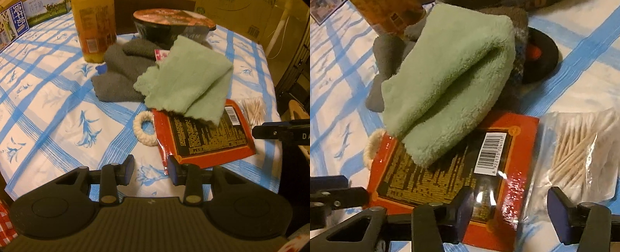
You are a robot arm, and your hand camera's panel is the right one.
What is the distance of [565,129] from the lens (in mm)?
197

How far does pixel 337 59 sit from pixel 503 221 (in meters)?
0.529

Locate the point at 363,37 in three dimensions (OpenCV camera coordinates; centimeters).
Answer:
(-22.5, -18.8, 53.3)

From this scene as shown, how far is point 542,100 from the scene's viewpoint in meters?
0.231

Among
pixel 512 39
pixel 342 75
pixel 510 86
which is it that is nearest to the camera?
pixel 512 39

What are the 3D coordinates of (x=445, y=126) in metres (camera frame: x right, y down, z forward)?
(-0.015, 0.000, 0.217)

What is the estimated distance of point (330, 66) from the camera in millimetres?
539

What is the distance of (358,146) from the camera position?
0.323m

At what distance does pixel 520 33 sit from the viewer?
0.799 feet

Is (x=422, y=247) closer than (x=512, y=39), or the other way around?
(x=422, y=247)

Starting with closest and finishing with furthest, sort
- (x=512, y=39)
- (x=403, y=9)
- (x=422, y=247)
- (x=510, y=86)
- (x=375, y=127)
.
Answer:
(x=422, y=247) < (x=512, y=39) < (x=510, y=86) < (x=375, y=127) < (x=403, y=9)

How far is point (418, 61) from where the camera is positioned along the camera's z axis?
24.8cm

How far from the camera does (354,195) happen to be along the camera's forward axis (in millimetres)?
228

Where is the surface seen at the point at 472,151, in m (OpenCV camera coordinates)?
(0.006, 0.020, 0.213)

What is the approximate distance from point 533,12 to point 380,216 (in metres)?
0.303

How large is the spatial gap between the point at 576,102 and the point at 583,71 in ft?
0.121

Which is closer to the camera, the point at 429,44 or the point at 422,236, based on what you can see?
the point at 422,236

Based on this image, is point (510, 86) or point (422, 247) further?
point (510, 86)

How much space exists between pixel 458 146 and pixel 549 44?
0.136 metres

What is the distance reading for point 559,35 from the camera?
0.268m

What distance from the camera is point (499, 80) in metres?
0.205

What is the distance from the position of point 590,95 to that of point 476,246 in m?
0.154

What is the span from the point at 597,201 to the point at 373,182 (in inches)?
7.95
